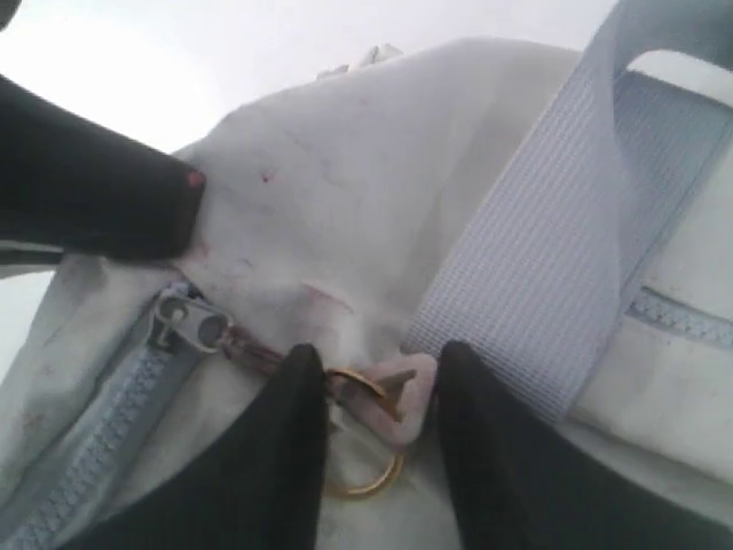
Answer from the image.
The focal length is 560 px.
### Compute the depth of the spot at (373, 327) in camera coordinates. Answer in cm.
12.8cm.

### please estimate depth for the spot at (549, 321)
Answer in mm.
111mm.

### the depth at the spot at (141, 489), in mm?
132mm.

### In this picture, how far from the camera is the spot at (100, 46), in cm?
43.0cm.

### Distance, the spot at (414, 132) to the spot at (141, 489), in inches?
4.2in.

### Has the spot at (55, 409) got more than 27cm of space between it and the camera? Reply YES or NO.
NO.

